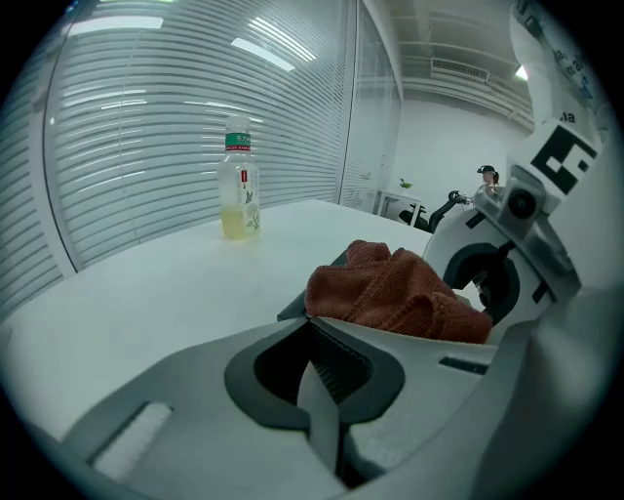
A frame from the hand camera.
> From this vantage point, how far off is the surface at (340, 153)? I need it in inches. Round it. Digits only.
29
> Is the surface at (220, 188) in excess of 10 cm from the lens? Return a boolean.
true
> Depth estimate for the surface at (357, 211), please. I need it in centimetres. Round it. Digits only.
54
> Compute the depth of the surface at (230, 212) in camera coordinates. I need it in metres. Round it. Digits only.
0.23
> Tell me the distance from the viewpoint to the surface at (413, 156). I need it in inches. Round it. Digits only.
77
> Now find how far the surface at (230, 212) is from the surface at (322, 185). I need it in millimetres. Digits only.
590
